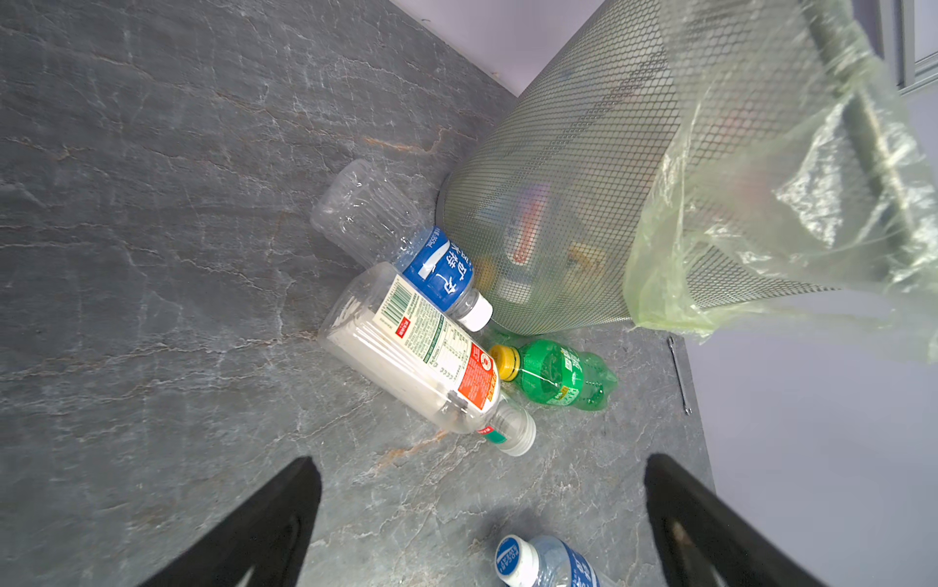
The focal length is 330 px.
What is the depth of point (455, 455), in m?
0.293
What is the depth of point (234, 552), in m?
0.066
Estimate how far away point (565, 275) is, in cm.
25.4
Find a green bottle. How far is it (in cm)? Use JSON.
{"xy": [562, 375], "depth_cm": 32.3}
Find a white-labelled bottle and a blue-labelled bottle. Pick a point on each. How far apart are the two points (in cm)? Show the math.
White-labelled bottle: at (386, 331), depth ≈ 20.6 cm
Blue-labelled bottle: at (366, 216), depth ≈ 23.3 cm
Gap in the image plane ≈ 7.6 cm
Depth gap = 23.3 - 20.6 = 2.7 cm
Straight-line distance = √(gap in the image plane² + depth gap²) = √(7.6² + 2.7²) = 8.1 cm
